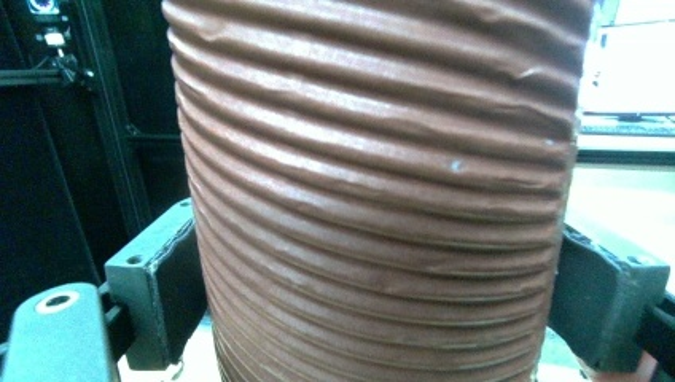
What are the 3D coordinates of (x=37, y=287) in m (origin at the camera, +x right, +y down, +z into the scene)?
(-0.947, 0.306, 1.087)

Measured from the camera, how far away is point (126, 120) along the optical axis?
1256 mm

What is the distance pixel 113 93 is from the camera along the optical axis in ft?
3.931

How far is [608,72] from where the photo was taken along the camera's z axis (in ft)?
4.727

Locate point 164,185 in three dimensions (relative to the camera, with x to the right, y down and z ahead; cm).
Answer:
(-65.6, -2.0, 131.7)

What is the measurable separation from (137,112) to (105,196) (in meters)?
0.336

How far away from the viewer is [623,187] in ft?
4.097

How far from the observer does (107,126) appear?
1212 mm

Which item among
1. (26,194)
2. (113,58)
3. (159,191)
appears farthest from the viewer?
(159,191)

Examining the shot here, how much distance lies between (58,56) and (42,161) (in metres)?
0.328

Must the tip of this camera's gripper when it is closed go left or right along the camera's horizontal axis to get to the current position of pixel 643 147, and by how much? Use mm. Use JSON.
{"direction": "right", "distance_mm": 854}

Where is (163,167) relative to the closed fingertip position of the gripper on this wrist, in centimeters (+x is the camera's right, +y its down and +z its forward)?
(-65.8, -9.1, 117.9)

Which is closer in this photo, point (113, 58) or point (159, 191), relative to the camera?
point (113, 58)

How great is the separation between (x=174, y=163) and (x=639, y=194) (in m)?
1.698

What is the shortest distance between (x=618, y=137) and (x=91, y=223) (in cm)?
187.0

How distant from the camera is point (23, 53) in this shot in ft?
3.337

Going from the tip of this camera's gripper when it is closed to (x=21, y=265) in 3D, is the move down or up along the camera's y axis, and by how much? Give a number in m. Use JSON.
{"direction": "down", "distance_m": 0.220}

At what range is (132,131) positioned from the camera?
1.272m

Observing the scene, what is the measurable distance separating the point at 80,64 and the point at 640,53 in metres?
2.076

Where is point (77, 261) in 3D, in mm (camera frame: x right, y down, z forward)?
(-904, 249, 1197)

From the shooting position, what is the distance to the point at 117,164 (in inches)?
49.53

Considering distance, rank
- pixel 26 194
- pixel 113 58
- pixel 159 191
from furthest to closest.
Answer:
1. pixel 159 191
2. pixel 113 58
3. pixel 26 194

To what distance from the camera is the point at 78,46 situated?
1097mm

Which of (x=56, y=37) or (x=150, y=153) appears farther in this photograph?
(x=150, y=153)

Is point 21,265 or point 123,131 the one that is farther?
point 123,131

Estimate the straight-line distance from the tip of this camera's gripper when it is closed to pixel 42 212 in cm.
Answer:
135.1

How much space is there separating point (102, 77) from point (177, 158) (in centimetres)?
35.1
